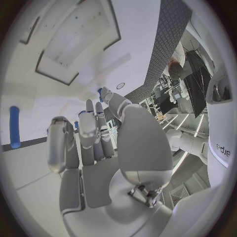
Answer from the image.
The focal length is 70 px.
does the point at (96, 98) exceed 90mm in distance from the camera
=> Yep
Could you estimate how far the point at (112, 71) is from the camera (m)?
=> 0.101m or so.
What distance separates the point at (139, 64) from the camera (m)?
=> 0.117m, roughly.
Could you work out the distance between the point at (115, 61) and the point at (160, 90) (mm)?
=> Around 1979mm, point to point.
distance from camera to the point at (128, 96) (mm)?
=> Roughly 281mm.
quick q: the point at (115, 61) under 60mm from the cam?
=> Nope
